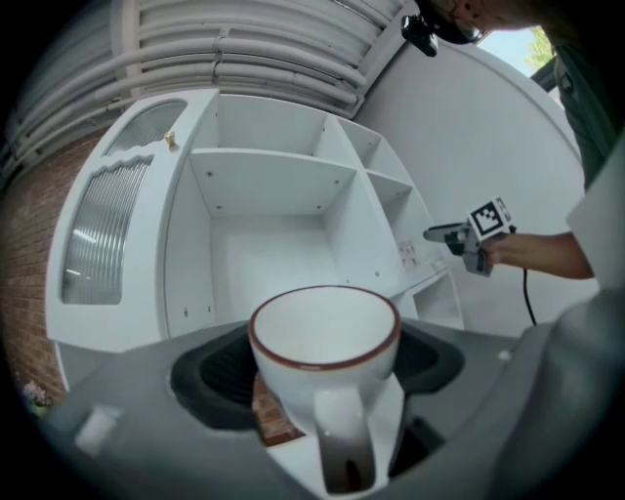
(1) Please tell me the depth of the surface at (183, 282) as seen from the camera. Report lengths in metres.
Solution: The camera is 0.180 m from the surface at (183, 282).
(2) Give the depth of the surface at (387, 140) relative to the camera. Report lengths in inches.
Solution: Depth: 35.3 in.
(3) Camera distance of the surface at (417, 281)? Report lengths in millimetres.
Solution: About 312 mm.
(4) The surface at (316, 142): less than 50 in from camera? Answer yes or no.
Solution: Yes
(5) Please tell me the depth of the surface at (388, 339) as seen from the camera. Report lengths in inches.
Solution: About 2.7 in.
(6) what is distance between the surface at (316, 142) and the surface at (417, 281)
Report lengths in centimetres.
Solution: Best guess: 62.5 cm.
